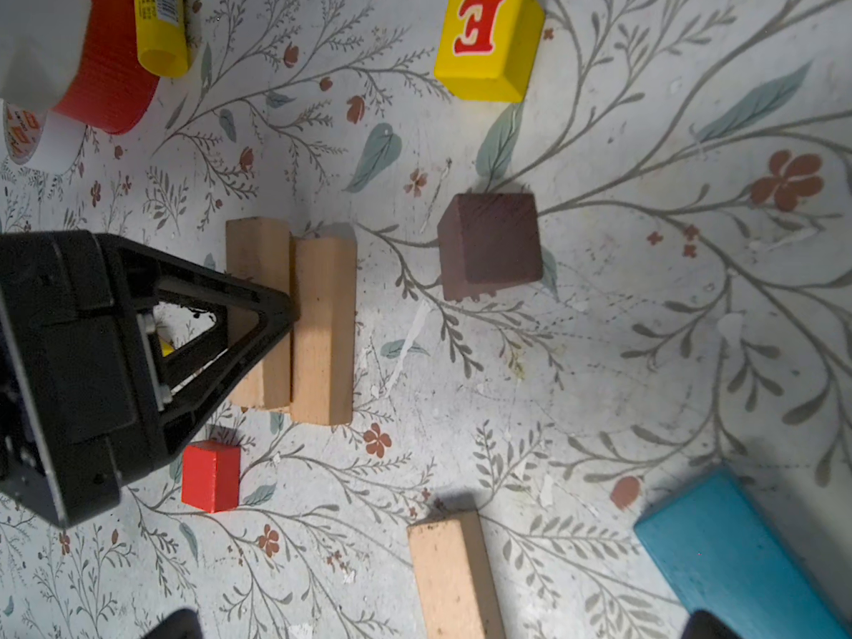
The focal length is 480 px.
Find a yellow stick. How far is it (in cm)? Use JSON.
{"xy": [161, 8], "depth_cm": 26.8}
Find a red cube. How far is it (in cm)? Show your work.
Location: (211, 474)
Opposite edges: (182, 475), (240, 478)
Size in pixels = sqrt((240 - 182)^2 + (478 - 475)^2) = 58 px
True size: about 3.1 cm
Depth = focal length * true size / size in pixels = 480 * 3.1 / 58 = 25.7 cm
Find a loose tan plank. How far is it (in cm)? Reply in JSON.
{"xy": [468, 635], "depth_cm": 16.8}
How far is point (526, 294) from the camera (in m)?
0.171
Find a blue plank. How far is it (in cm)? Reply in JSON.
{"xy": [769, 613], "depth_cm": 12.1}
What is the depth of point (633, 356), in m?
0.152
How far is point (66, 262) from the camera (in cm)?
12.1
